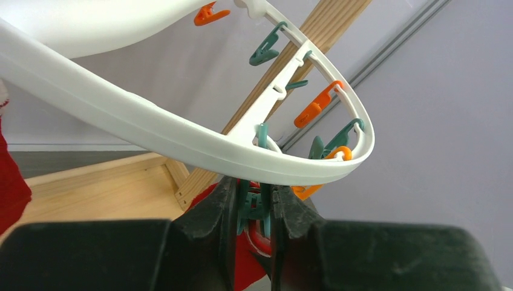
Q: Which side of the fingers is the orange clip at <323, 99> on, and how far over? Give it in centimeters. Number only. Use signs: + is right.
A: 7.2
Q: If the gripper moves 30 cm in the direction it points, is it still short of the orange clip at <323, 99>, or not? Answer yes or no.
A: no
